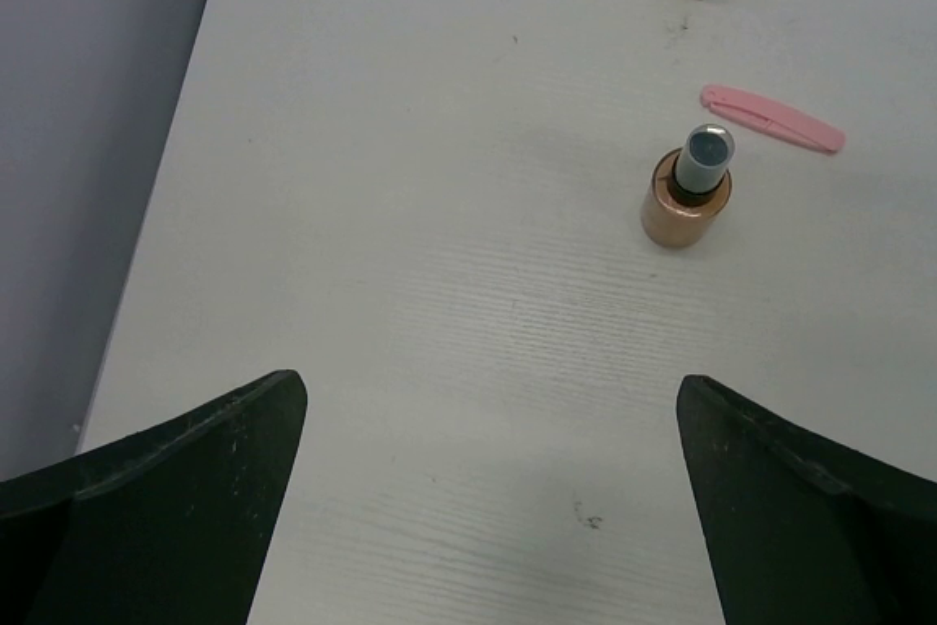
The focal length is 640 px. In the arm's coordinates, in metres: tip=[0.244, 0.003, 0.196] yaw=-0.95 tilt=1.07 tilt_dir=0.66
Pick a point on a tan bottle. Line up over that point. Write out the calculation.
Tan bottle: at (688, 192)
Where the gripper would land: (527, 411)
Error right in the image ~ 0.072 m
Error up in the image ~ 0.091 m
Image right, in the arm's axes = (cos(yaw), sin(yaw)) = (cos(-0.95), sin(-0.95)) = (0.582, -0.813)
Image up, in the arm's axes = (-sin(yaw), cos(yaw)) = (0.813, 0.582)
Move = error right * image right + error up * image up = 0.072 * (0.582, -0.813) + 0.091 * (0.813, 0.582) = (0.116, -0.006) m
Goal = tip + move = (0.244, 0.003) + (0.116, -0.006) = (0.360, -0.003) m
Distance to move = sqrt(0.116**2 + (-0.006)**2) = 0.116 m
Lined up before moving (within 0.02 m)? 0.116 >= 0.02, so no
